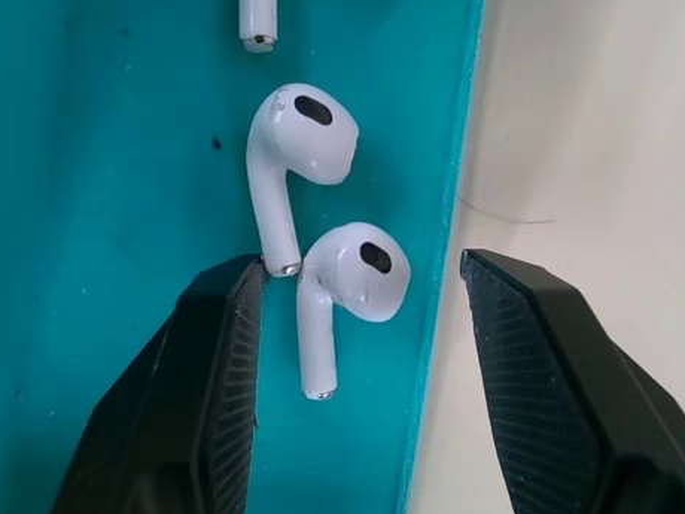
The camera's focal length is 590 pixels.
Quick one: the earbud at pixel <352, 271> nearer the lens than pixel <648, 201>?
(A) Yes (B) No
(A)
Which has the larger distance to the camera, pixel <230, 134> or pixel <638, 186>?
(A) pixel <230, 134> (B) pixel <638, 186>
(B)
distance camera pixel <654, 413>
(A) 0.063 m (B) 0.103 m (C) 0.167 m
(A)
I need to know which is nearer the camera, pixel <191, 361> or pixel <554, 231>.
(A) pixel <554, 231> (B) pixel <191, 361>
(B)
